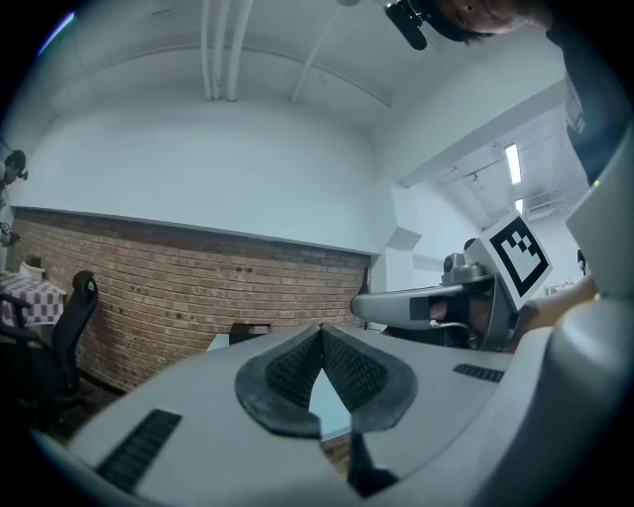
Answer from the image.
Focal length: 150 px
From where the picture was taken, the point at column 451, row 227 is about 2.07 meters away.
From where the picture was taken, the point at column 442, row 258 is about 1.70 meters away.
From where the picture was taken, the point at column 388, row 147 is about 1.38 meters away.
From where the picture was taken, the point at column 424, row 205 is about 1.77 meters away.
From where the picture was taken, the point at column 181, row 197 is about 0.74 meters away.
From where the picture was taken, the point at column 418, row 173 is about 1.16 meters away.
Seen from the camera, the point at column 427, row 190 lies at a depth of 1.93 meters.
